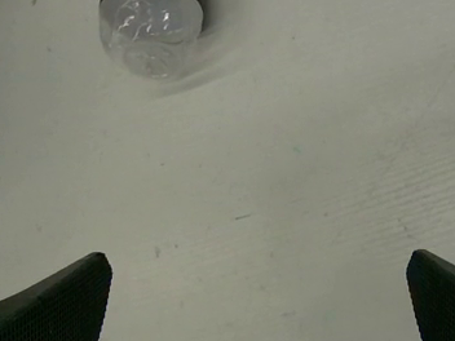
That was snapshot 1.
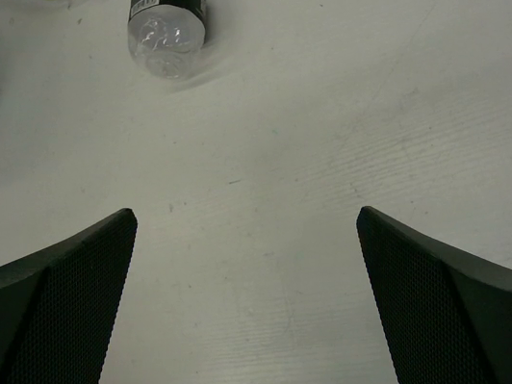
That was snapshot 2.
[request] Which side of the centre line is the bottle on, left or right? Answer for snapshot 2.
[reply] left
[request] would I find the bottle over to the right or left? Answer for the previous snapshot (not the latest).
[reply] left
